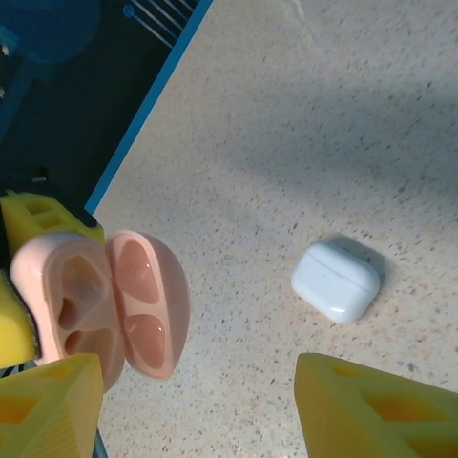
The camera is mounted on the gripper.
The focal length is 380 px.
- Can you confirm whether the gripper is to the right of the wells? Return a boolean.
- True
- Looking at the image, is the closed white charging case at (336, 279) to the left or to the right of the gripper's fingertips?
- Right.
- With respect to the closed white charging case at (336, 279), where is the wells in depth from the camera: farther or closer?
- Closer.
